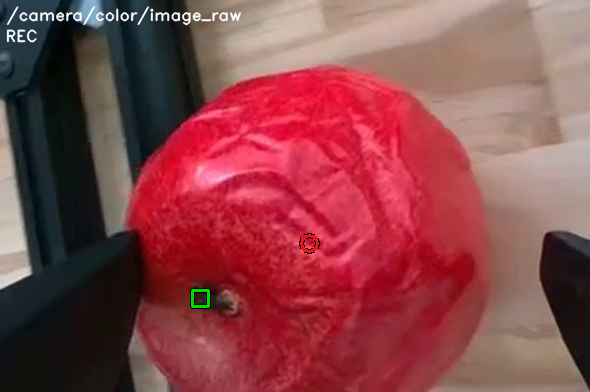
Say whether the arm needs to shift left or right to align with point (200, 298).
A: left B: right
A
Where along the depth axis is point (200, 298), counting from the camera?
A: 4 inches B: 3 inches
A
